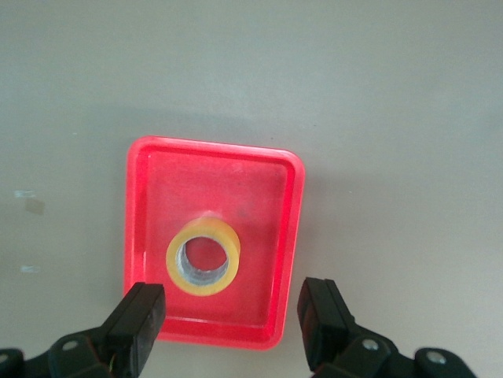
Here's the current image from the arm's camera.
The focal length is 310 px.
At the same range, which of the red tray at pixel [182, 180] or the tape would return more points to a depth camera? The red tray.
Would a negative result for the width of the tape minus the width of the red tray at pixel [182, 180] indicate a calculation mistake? No.
